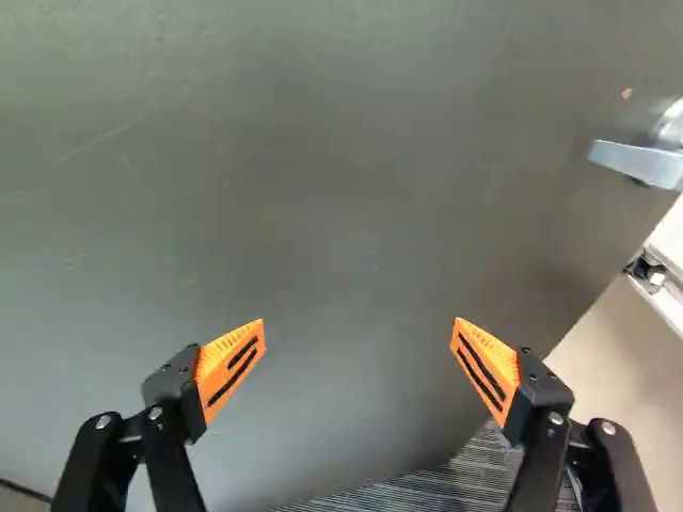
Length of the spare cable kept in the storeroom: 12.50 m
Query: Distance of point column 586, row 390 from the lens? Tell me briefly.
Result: Looks like 84.1 centimeters.
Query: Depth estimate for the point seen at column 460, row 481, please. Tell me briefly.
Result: 79.0 centimeters.
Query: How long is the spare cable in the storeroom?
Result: The spare cable is 12.50 m long.
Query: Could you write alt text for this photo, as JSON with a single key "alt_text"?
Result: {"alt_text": "Open gripper with orange fingertips facing a plain dark grey surface"}
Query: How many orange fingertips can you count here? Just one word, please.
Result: Two
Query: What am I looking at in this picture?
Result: Two orange-tipped black gripper fingers reach in front of a large, smooth grey surface, with a metal handle-like piece and a beige area off to the right.
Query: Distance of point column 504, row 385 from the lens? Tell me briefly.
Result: Around 12.1 centimeters.
